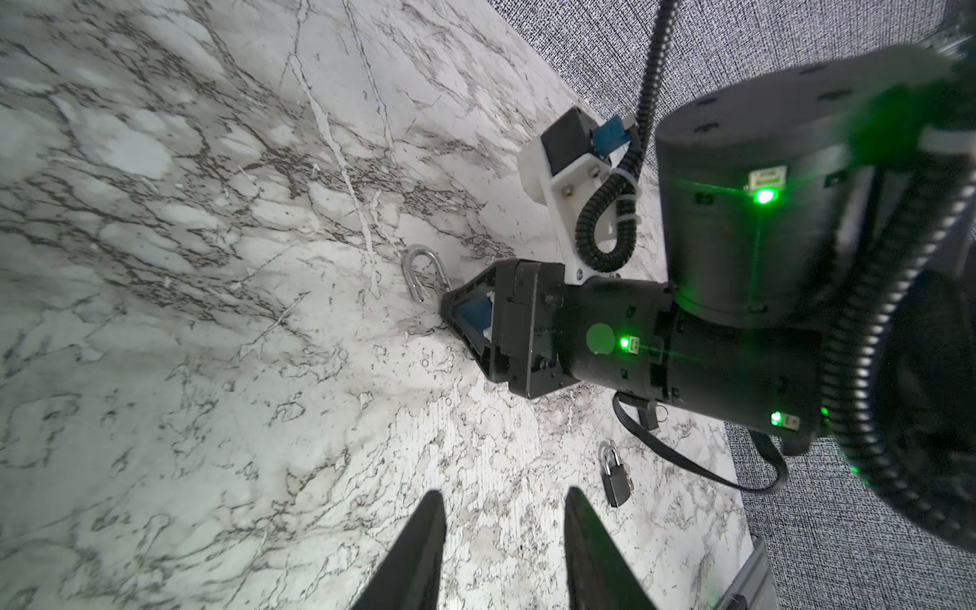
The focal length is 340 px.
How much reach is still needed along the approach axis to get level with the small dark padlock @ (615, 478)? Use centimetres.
17.4cm.
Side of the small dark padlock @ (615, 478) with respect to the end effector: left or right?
Right.
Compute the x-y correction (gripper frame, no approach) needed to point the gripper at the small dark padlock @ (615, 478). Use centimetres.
11.7cm right and 20.5cm down.
